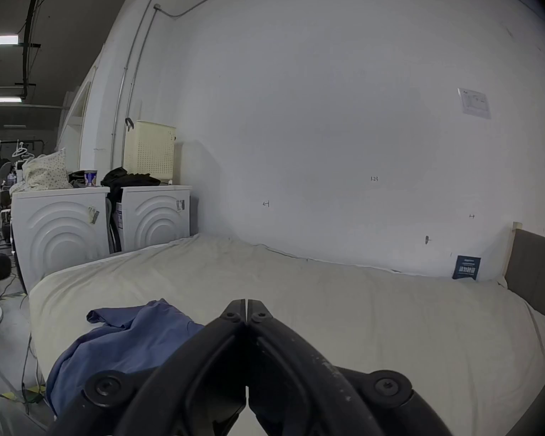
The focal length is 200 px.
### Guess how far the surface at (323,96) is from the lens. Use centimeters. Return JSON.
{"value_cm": 105.5}

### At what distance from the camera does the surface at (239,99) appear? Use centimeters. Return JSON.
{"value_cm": 131.1}

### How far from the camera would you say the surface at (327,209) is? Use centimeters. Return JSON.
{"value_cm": 113.5}

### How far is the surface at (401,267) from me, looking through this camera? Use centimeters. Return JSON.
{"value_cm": 96.6}

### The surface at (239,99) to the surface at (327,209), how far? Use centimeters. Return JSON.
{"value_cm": 100.7}

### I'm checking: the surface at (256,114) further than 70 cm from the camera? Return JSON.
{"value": true}

